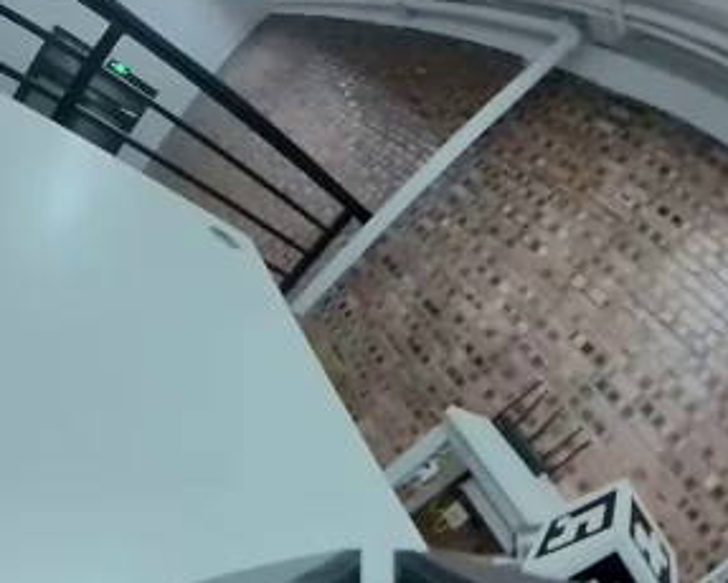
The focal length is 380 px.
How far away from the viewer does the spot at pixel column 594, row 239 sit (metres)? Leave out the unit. 1.480
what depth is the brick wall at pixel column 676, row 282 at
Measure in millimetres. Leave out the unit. 1232
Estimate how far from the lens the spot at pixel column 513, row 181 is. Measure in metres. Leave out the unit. 1.810
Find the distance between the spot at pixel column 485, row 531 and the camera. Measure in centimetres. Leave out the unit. 122.3
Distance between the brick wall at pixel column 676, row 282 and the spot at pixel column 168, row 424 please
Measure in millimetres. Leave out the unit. 1656
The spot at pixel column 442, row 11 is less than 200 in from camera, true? yes
